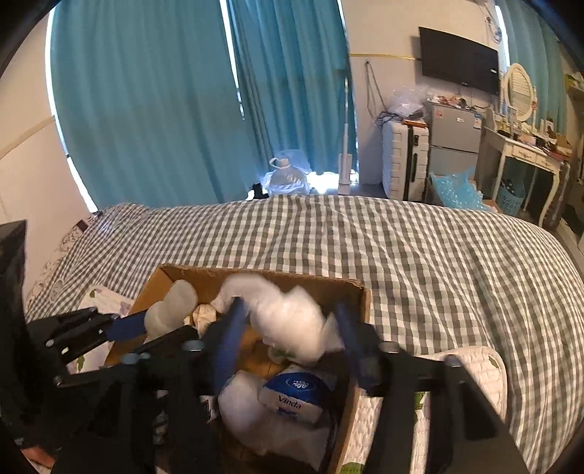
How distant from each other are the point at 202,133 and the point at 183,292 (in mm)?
1466

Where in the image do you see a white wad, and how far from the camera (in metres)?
[241, 401], 0.149 metres

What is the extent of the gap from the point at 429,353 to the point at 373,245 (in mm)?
169

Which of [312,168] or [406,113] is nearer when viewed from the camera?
[406,113]

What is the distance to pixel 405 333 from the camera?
0.221 meters

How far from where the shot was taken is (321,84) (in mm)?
1510

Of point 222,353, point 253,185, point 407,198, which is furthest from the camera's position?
point 253,185

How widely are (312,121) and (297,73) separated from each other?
18.17 inches

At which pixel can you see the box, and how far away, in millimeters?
(360,303), 164 millimeters

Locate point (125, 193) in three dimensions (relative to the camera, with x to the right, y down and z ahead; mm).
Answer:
(-790, -247, 839)

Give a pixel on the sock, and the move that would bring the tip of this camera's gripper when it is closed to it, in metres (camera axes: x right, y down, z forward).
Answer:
(172, 310), offset (-0.076, 0.005, -0.005)

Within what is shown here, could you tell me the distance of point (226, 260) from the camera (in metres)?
0.347

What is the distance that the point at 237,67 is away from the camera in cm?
145.7

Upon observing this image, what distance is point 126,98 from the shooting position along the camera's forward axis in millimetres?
694

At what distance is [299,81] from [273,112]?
372mm

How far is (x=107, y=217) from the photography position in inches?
24.66

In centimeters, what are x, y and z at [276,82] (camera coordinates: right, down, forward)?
(-12.2, -138.8, 156.6)

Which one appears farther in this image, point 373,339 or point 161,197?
point 161,197

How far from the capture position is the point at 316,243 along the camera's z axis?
0.327m

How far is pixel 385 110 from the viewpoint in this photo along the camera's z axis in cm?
144.2

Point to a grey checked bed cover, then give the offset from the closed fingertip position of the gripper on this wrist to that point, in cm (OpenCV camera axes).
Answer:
(420, 263), offset (18.1, -1.0, 15.0)
